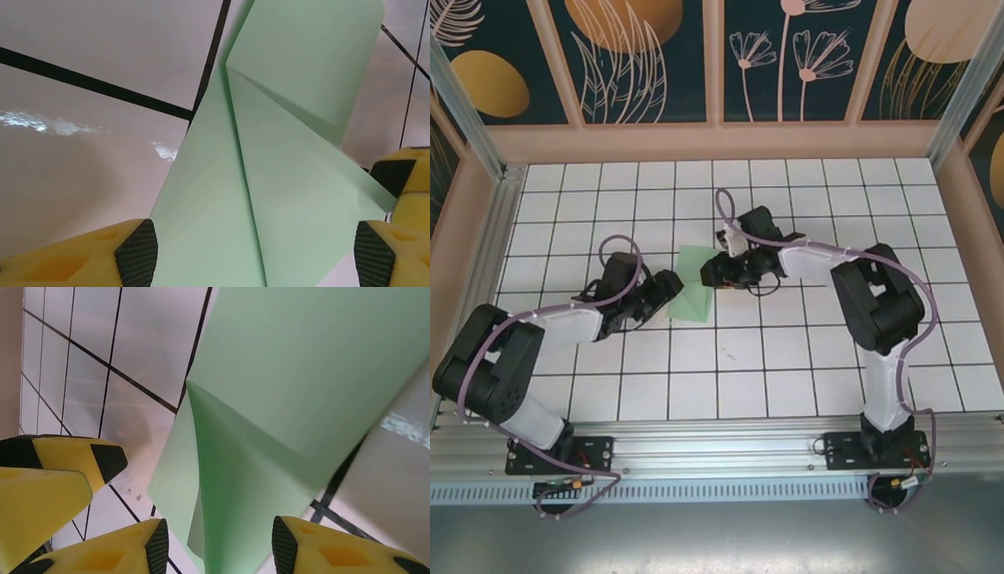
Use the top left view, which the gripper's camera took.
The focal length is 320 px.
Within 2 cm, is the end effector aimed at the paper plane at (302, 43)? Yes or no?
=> No
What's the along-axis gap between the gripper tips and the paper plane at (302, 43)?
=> 9.6 cm
